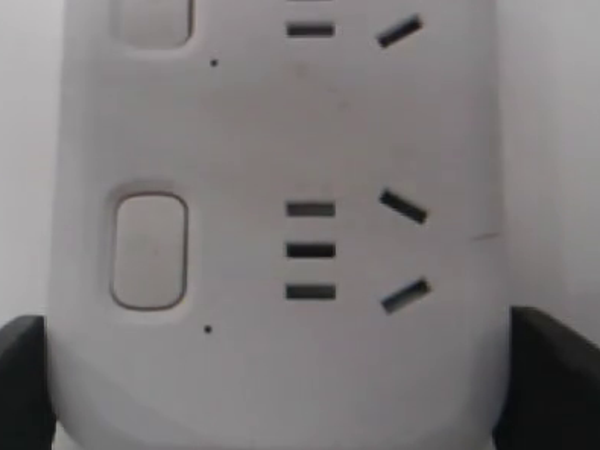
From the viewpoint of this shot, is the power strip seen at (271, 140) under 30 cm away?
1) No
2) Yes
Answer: 2
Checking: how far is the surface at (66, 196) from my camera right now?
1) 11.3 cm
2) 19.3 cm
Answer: 1
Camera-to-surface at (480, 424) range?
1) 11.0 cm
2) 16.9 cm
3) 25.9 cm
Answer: 1
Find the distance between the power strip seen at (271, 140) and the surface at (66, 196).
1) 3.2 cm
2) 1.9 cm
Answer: 1
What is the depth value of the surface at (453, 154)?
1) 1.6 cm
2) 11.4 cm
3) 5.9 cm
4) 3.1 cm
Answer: 2
